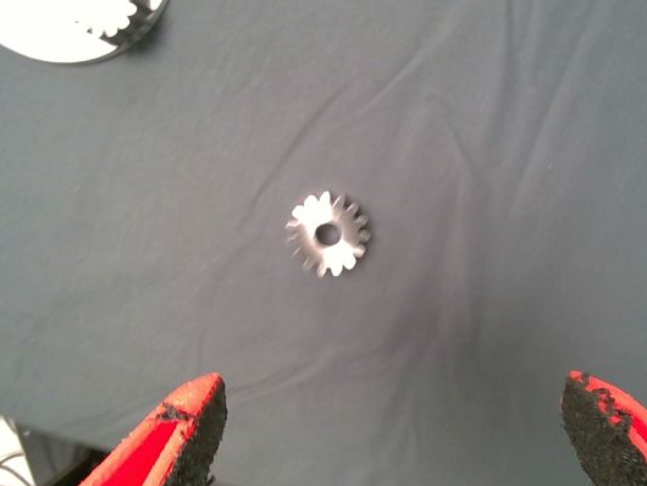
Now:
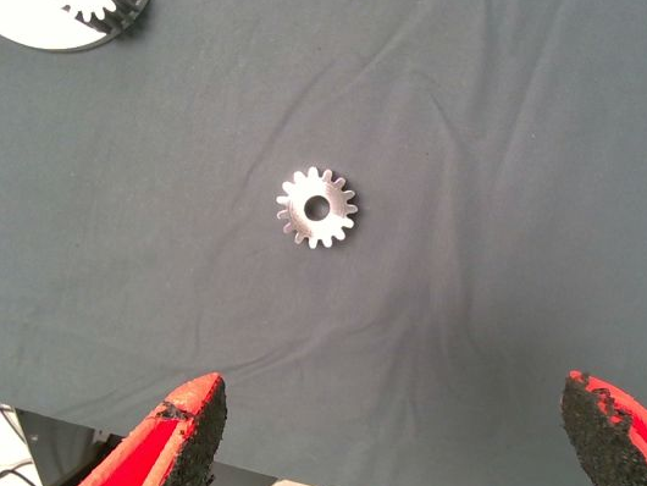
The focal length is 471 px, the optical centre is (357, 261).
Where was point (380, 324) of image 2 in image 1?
[386, 350]
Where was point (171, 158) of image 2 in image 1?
[179, 176]
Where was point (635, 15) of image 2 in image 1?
out of view
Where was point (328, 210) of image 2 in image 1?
[340, 236]
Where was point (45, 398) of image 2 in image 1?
[43, 414]
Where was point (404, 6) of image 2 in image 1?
[423, 29]
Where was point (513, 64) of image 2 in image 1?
[531, 92]
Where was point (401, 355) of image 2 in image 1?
[406, 382]
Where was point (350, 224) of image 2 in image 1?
[361, 251]
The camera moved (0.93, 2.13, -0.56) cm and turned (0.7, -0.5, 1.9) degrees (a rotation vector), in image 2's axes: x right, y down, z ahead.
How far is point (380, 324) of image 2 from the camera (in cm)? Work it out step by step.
Same point in image 1: (386, 350)
Lens distortion: small
Corrected for the turn = (386, 350) rotated by (-0.7, 0.5, -1.9) degrees = (393, 355)
Parallax in y = 355 - 324 = 31 px
Pixels from centre = 355 - 261 = 94 px
Depth = (focal length * move down - pixels from centre * move ahead) / parallax = (471 * 2.13 - 94 * (-0.56)) / 31 = (1003.23 - (-52.64)) / 31 = 1055.87 / 31 = 34.1 cm
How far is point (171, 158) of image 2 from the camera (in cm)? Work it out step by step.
Same point in image 1: (179, 176)
Lens distortion: small
Corrected for the turn = (179, 176) rotated by (-0.7, 0.5, -1.9) degrees = (181, 188)
Parallax in y = 188 - 158 = 30 px
Pixels from centre = 188 - 261 = -73 px
Depth = (focal length * move down - pixels from centre * move ahead) / parallax = (471 * 2.13 - (-73) * (-0.56)) / 30 = (1003.23 - 40.88) / 30 = 962.35 / 30 = 32.1 cm
